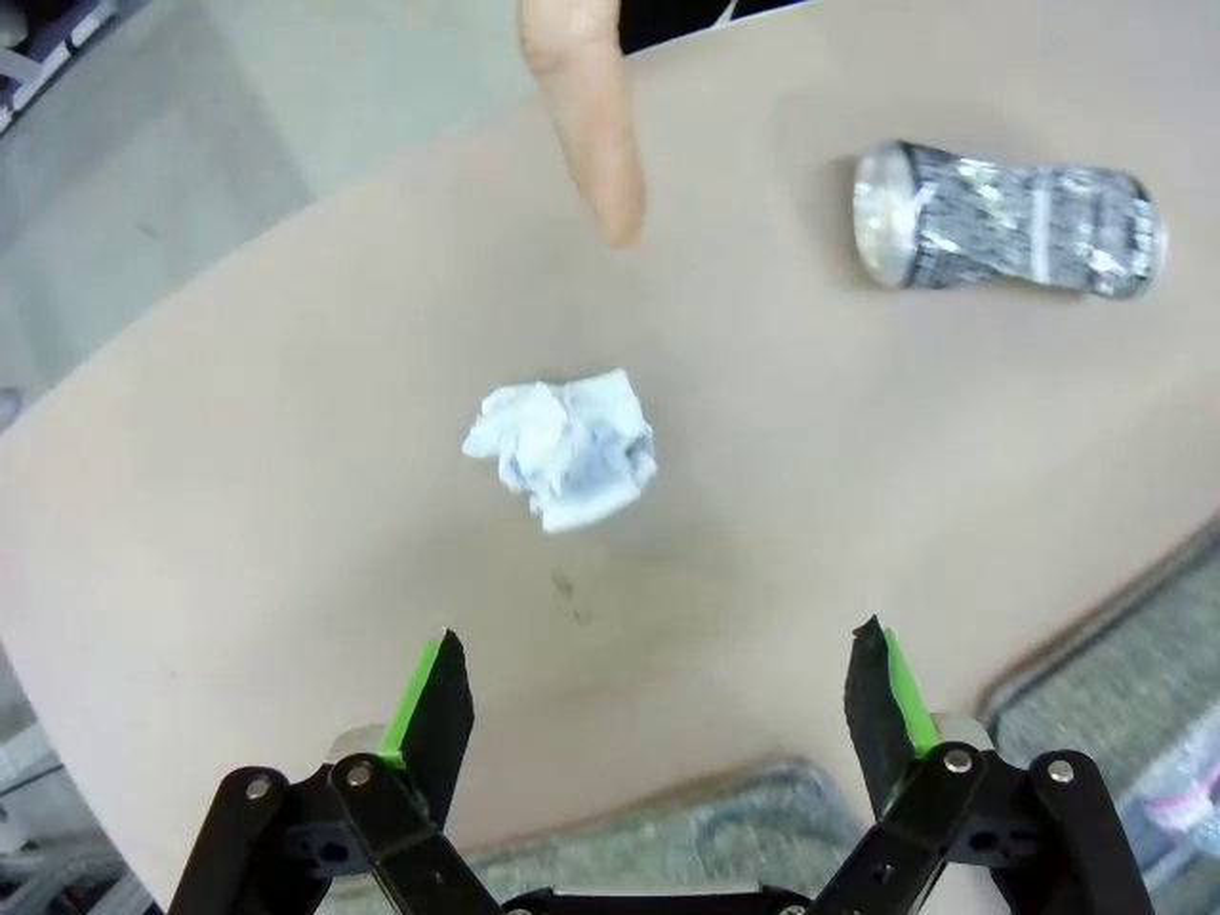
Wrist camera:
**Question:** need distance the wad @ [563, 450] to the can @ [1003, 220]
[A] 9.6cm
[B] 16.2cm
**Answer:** B

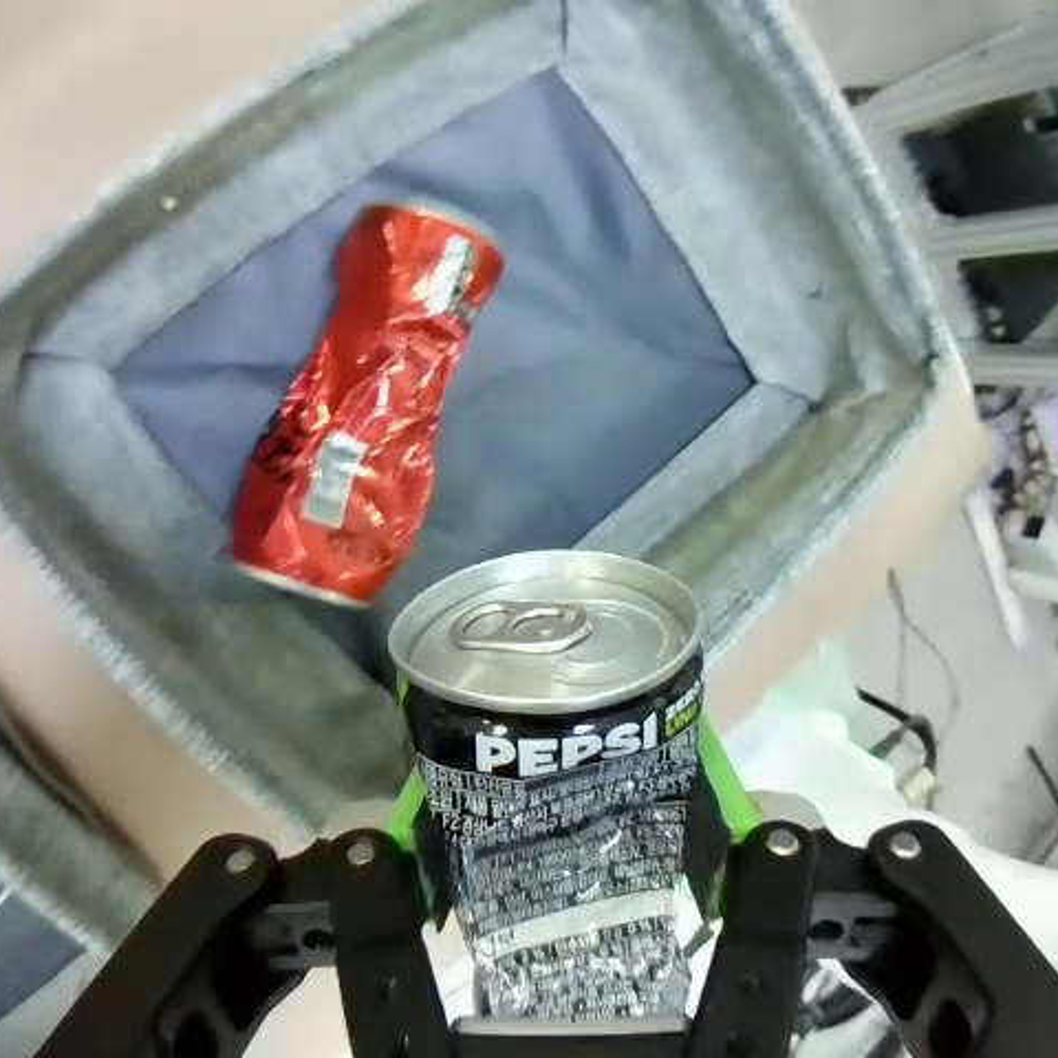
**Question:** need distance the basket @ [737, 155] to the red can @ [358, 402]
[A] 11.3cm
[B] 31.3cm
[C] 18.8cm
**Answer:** C

